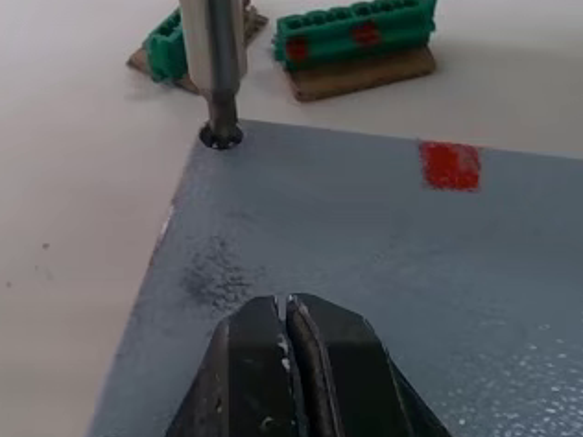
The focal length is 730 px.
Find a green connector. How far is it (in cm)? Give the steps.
Position in the image: (386, 24)
Endpoints: (273, 50), (435, 13)
Apparent size = √((435 − 273)² + (50 − 13)²) = 166 px
True size ≈ 4.8 cm
Depth = focal length × true size ÷ apparent size = 730 × 4.8 ÷ 166 = 21.1 cm
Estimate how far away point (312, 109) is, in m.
0.213
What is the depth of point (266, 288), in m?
0.106
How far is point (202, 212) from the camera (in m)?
0.122
